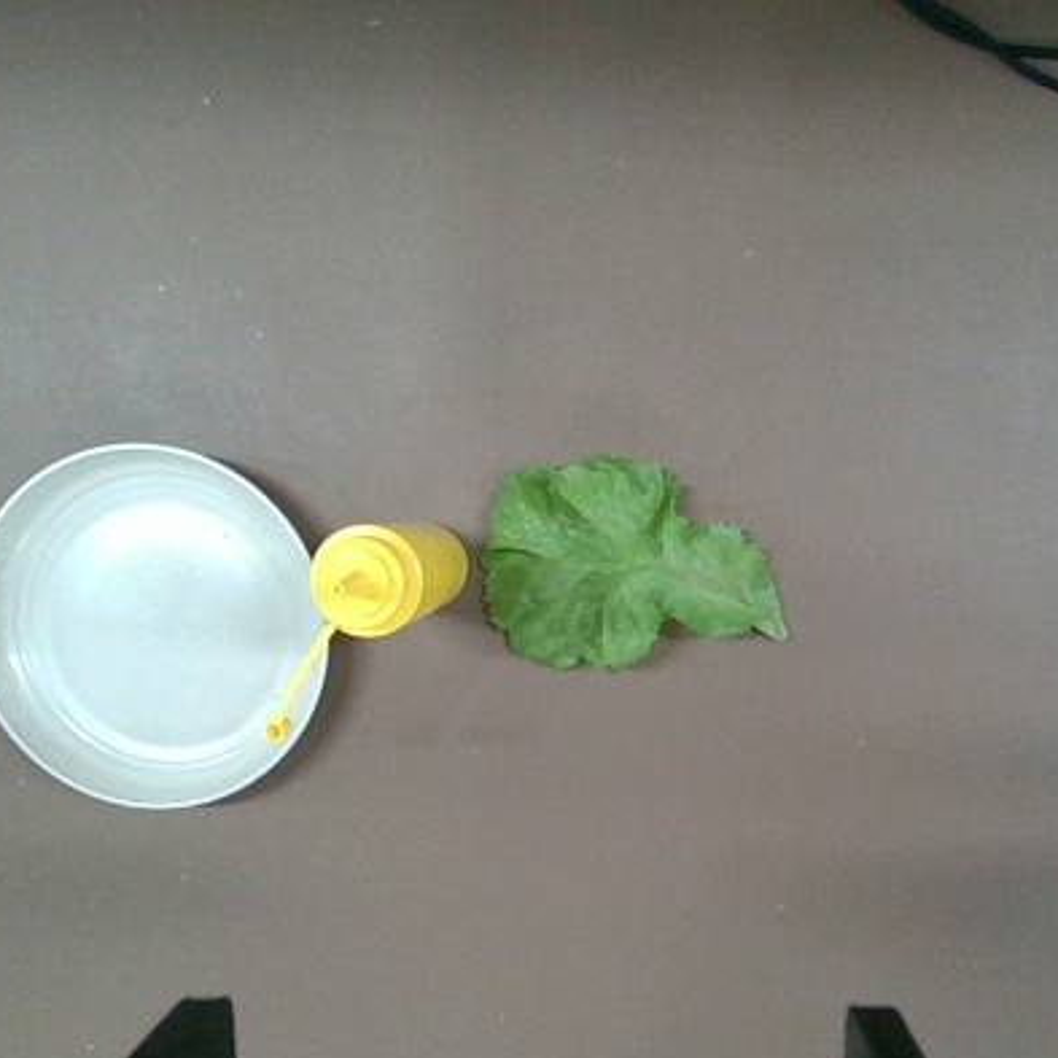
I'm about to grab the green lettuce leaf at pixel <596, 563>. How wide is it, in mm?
140 millimeters

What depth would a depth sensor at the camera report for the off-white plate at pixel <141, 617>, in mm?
575 millimeters

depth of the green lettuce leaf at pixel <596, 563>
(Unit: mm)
549 millimeters

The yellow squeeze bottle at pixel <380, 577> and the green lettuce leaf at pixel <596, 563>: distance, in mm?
153 millimeters

